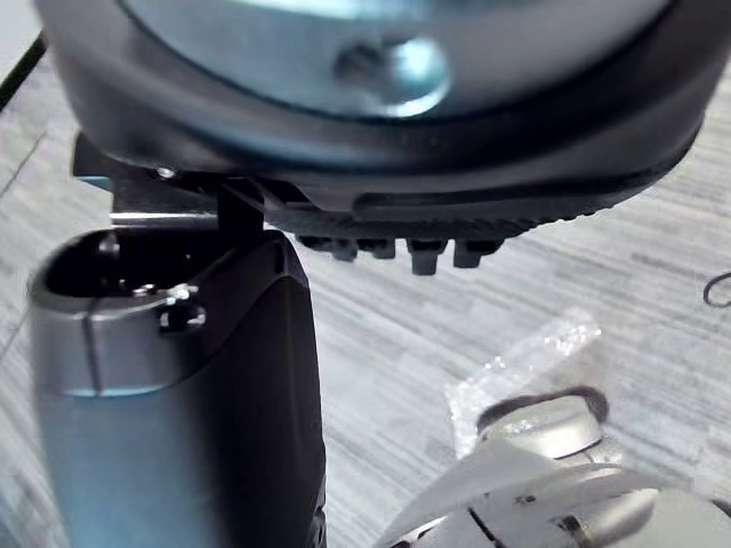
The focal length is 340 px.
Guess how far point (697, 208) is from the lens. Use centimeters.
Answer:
54.2 centimeters, roughly.
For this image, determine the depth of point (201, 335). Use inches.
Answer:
Its depth is about 1.9 inches.
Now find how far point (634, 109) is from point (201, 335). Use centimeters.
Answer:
Roughly 7.0 centimeters.
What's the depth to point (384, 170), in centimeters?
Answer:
5.2 centimeters, roughly.
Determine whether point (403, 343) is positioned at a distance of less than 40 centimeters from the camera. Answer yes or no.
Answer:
No.
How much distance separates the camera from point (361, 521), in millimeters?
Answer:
The depth is 636 millimeters.
